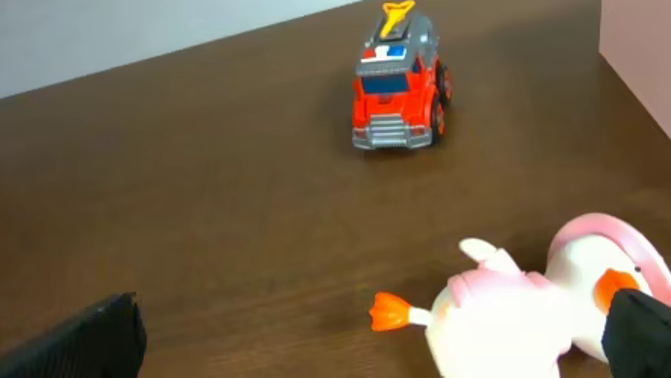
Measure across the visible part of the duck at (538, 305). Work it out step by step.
Real size ≈ 10.2 cm
Opposite edges: (439, 369), (645, 238)
Size in pixels = sqrt((645 - 439)^2 + (369 - 238)^2) = 244 px
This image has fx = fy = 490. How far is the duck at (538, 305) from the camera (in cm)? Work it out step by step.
Distance from the camera = focal length * real size / size in pixels = 490 * 10.2 / 244 = 20.5 cm
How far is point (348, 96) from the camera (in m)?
0.431
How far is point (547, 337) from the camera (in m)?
0.191
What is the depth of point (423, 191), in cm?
32.0
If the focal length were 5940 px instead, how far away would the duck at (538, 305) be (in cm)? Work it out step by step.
Distance from the camera = focal length * real size / size in pixels = 5940 * 10.2 / 244 = 248.3 cm
